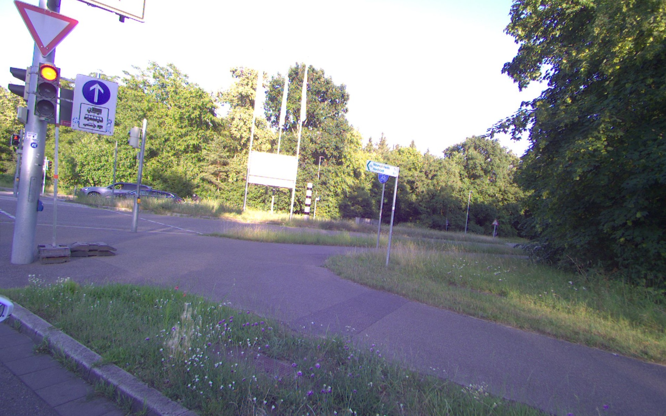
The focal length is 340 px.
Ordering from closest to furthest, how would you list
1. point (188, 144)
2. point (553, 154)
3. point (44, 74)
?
point (44, 74) → point (553, 154) → point (188, 144)

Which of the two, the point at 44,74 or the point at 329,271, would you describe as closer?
the point at 44,74

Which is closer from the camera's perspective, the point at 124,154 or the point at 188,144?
the point at 124,154

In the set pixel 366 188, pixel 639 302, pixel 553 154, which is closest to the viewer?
pixel 639 302

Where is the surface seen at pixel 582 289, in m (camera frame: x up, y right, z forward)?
(-1.56, 5.58, 7.68)

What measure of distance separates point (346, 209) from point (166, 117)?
30.3 metres

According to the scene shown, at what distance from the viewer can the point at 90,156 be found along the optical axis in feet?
121

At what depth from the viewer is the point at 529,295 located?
7392 mm

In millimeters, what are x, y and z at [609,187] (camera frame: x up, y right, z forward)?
(820, 7851, 9757)

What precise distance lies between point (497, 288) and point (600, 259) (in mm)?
4366

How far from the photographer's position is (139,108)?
50495 mm

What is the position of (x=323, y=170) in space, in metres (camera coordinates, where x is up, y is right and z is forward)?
(6.33, -1.47, 47.44)

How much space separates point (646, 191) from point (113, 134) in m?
10.6

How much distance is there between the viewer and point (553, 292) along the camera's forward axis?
683cm

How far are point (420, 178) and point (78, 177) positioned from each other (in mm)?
51640

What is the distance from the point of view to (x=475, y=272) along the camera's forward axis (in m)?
9.17

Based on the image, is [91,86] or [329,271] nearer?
[91,86]

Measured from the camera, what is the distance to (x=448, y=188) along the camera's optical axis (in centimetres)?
6241

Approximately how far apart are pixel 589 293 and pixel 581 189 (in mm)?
3380

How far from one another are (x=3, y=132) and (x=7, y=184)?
1440 centimetres

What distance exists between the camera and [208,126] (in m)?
51.2

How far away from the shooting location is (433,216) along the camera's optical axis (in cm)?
6353

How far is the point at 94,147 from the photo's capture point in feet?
123
